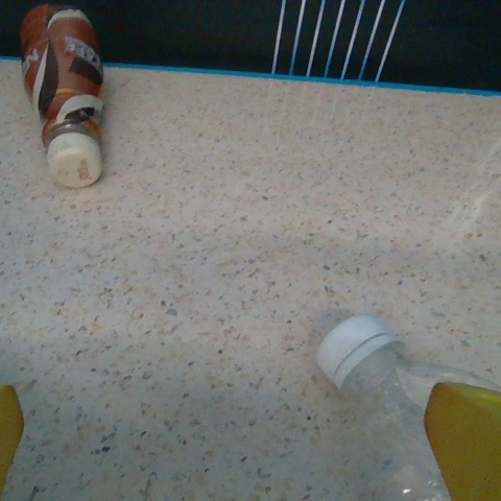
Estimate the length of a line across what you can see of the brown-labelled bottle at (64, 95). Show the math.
Physical size ≈ 5.1 cm
Endpoints: (27, 97), (102, 94)
Apparent size = √((102 − 27)² + (97 − 94)²) = 75 px
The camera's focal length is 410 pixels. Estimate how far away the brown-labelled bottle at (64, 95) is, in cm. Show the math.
Depth = focal length × physical size / apparent size = 410 × 5.1 / 75 = 27.9 cm
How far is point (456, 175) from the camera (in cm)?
30.1
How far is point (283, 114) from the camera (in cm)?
34.9
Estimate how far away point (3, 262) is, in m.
0.219
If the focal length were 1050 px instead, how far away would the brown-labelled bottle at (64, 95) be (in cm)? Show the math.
Depth = focal length × physical size / apparent size = 1050 × 5.1 / 75 = 71.4 cm
